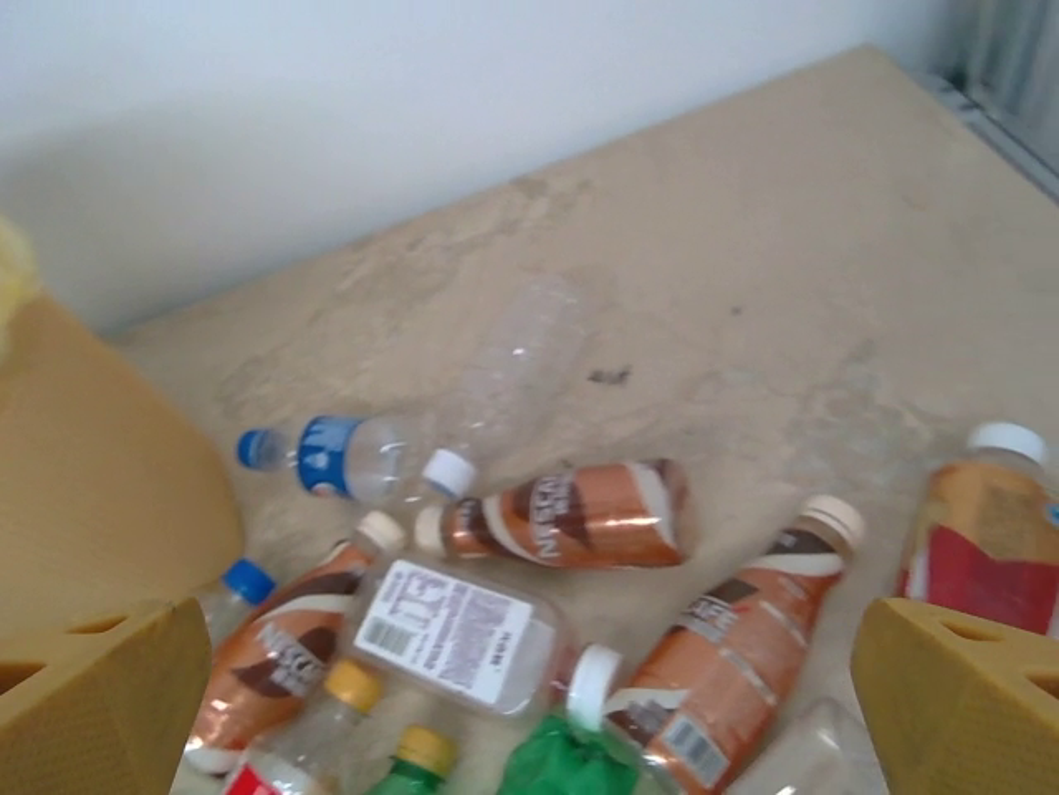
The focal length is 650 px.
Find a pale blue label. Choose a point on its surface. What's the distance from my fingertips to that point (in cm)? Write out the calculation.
Where the fingertips would meet: pixel (530, 628), depth ≈ 9.4 cm
Pale blue label: pixel (328, 434), depth ≈ 43.0 cm
Forward = object depth - fingertip depth = 43.0 - 9.4 = 33.6 cm
Right of the fingertips ≈ -13.1 cm
Down from the fingertips ≈ -0.7 cm
Straight-line distance = √(forward² + right² + down²) = √(33.6² + (-13.1)² + (-0.7)²) = 36.1 cm
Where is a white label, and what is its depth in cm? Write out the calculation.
Position in the image: (447, 630)
Edges: (423, 677), (463, 580)
Apparent span = √((463 - 423)² + (677 - 580)²) = 105 px
Actual span ≈ 5.3 cm
Distance = focal length · actual span / apparent span = 650 · 5.3 / 105 = 32.8 cm
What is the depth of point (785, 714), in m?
0.31
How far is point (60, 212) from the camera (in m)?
0.61
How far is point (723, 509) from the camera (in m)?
0.38
